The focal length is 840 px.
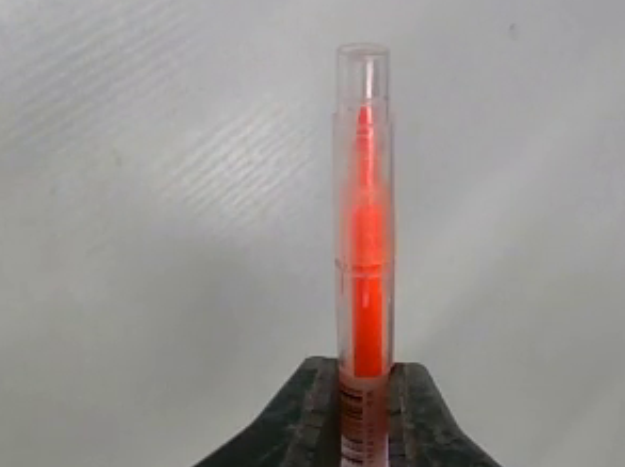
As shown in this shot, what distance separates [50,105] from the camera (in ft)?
0.794

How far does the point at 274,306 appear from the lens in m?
0.287

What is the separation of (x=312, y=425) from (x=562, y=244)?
0.277 metres

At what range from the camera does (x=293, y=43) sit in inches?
10.99

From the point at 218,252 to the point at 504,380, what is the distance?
0.149 metres

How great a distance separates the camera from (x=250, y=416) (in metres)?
0.288

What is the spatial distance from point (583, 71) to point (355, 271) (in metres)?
0.260

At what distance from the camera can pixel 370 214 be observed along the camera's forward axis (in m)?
0.125

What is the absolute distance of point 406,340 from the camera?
0.320 m

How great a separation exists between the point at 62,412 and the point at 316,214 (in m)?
0.104

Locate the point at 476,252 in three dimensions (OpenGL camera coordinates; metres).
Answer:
(0.067, -0.008, -0.334)

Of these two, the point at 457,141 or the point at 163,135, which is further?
the point at 457,141

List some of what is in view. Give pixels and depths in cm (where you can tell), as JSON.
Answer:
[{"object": "orange-red pen", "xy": [370, 220], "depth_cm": 12.5}, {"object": "clear pen cap", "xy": [363, 82]}, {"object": "white table", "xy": [28, 82], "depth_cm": 23.8}]

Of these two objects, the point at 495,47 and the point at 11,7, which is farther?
the point at 495,47

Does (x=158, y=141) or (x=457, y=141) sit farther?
(x=457, y=141)

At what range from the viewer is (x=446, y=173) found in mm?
320

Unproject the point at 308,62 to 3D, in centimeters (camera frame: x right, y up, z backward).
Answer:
(-0.1, 5.6, -28.3)

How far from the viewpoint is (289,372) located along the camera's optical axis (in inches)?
11.58
